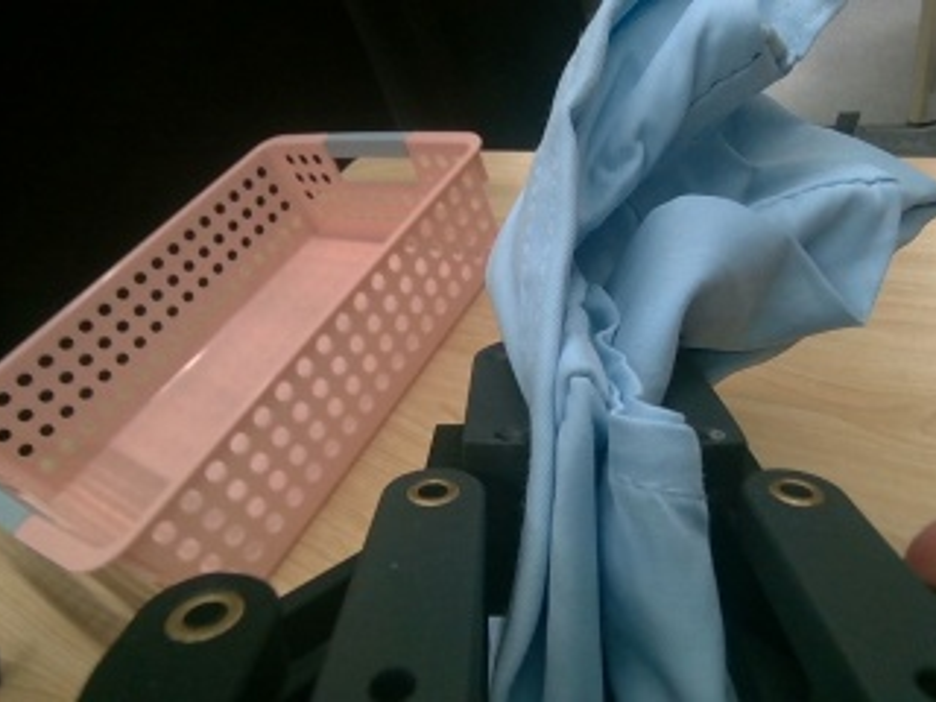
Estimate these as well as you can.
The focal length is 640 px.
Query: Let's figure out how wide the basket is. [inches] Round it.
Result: Approximately 11 in.
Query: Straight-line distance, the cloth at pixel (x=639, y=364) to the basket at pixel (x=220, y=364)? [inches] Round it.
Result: Approximately 16 in.
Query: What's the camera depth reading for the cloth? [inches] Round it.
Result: Approximately 3 in.
